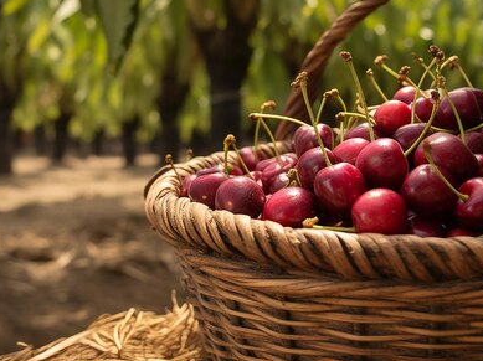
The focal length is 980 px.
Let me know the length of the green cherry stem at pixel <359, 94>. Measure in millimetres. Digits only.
36
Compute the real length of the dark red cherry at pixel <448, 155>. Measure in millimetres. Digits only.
23
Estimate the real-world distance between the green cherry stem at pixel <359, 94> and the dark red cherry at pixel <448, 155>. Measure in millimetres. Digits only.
52
